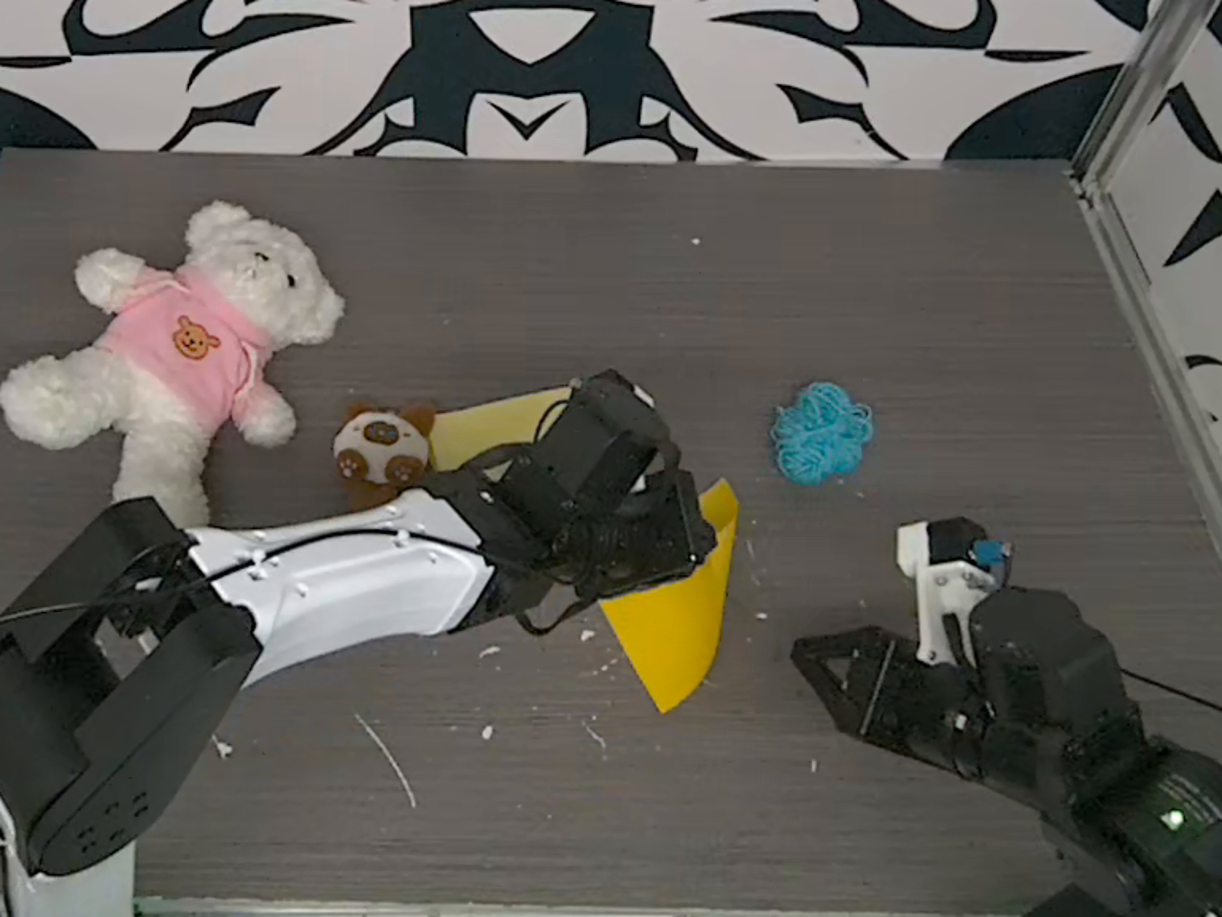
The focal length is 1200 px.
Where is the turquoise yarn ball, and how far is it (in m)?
(820, 436), 0.999 m
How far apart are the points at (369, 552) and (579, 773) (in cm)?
38.2
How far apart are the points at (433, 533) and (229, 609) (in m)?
0.142
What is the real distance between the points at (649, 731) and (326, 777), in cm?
23.5
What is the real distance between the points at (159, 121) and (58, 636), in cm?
80.3
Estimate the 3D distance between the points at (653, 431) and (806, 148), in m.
0.646
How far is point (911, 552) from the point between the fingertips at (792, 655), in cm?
11.0
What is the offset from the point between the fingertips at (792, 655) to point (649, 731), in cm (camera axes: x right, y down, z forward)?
-8.6, 7.6, 6.9
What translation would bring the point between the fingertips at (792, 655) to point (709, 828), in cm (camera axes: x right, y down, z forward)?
-4.9, 13.0, 3.2
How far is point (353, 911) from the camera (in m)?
0.821
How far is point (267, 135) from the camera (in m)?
1.231
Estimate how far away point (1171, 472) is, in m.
1.021
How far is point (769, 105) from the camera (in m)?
1.213
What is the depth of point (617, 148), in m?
1.255
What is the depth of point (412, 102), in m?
1.213
